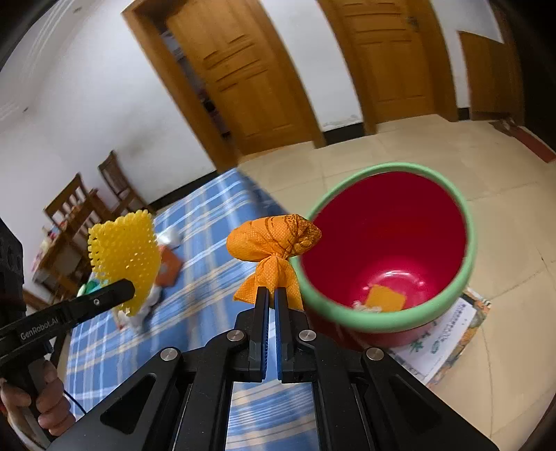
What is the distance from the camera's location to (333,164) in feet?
4.51

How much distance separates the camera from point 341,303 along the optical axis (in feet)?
1.33

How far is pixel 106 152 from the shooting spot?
1.67 m

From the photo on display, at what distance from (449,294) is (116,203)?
297.8 centimetres

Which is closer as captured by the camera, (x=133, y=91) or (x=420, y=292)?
(x=420, y=292)

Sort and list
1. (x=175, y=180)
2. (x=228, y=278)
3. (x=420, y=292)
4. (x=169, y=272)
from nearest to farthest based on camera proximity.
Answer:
1. (x=228, y=278)
2. (x=169, y=272)
3. (x=420, y=292)
4. (x=175, y=180)

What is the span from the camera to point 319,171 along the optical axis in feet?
4.52

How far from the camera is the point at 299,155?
1.66 meters

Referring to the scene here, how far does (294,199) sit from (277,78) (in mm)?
1079

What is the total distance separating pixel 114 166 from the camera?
5.669 feet

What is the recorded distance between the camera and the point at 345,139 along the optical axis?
1539 mm

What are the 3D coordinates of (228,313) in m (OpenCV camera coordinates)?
(-0.045, 0.076, 0.203)

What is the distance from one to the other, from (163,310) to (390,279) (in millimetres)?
428

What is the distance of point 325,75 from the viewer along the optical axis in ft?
3.88

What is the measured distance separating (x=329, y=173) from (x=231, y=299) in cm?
126.5

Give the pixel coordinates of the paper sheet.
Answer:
(448, 330)

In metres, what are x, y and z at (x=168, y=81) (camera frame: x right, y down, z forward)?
(-0.838, -1.251, 1.229)

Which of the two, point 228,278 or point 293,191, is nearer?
point 228,278
